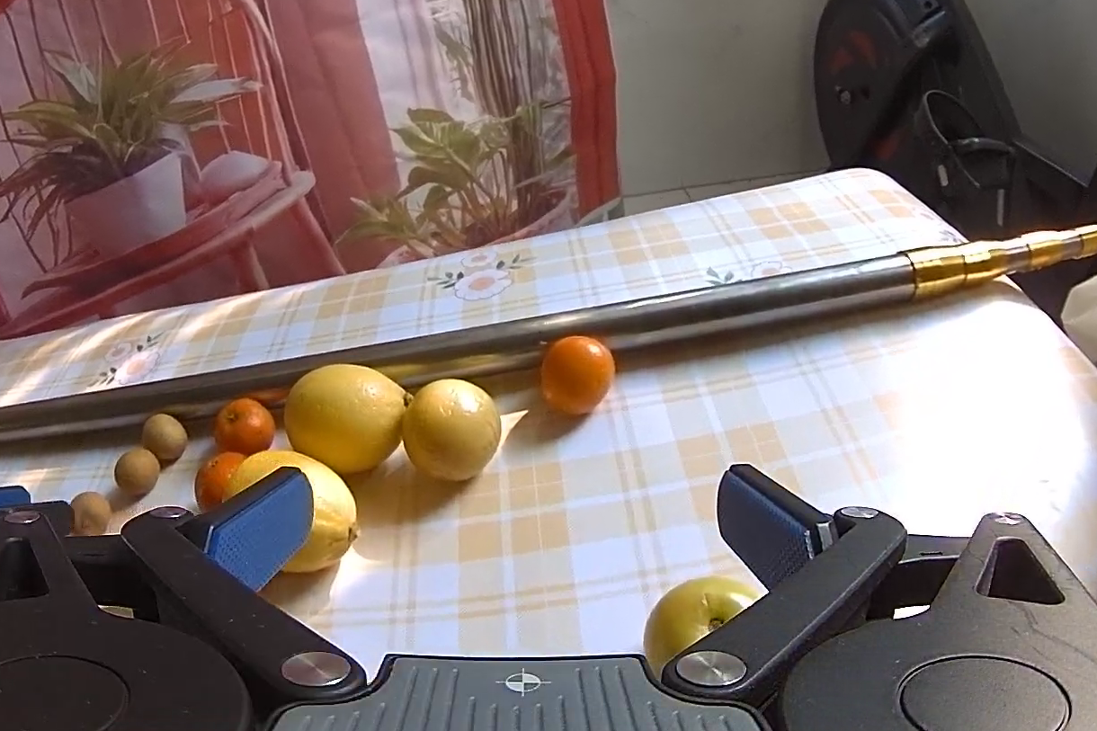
Q: In a re-render with exponential distance fog, which would show weaker contrast, the yellow-green fruit near (695,613) or the lone mandarin near (578,375)?
A: the lone mandarin
Q: Which would a tape measure from the camera show a smaller reading for, the lone mandarin near (578,375) or the yellow-green fruit near (695,613)?
A: the yellow-green fruit
